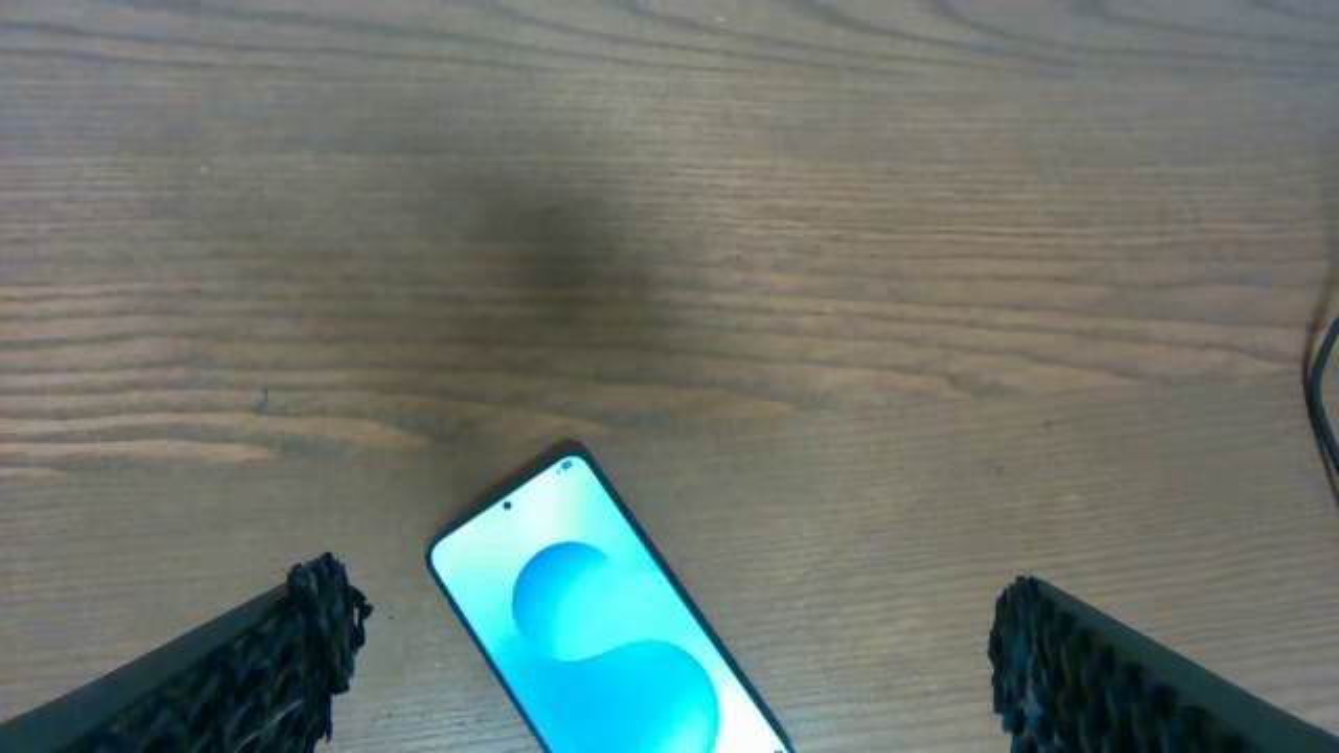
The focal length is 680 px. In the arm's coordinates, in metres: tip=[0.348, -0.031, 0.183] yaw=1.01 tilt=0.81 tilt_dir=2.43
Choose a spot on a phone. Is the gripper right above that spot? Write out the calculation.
Phone: at (611, 662)
Where the gripper would land: (598, 618)
Gap right in the image ≈ 0.006 m
Gap up in the image ≈ -0.015 m
Image right, in the arm's axes = (cos(yaw), sin(yaw)) = (cos(1.01), sin(1.01)) = (0.532, 0.847)
Image up, in the arm's axes = (-sin(yaw), cos(yaw)) = (-0.847, 0.532)
Move = gap right · image right + gap up · image up = 0.006 · (0.532, 0.847) + (-0.015) · (-0.847, 0.532) = (0.016, -0.003) m
New position = tip + move = (0.348, -0.031) + (0.016, -0.003) = (0.364, -0.034) m
Length of the move = √(0.016² + (-0.003)²) = 0.016 m
Lined up (within 0.02 m)? 0.016 < 0.02, so yes
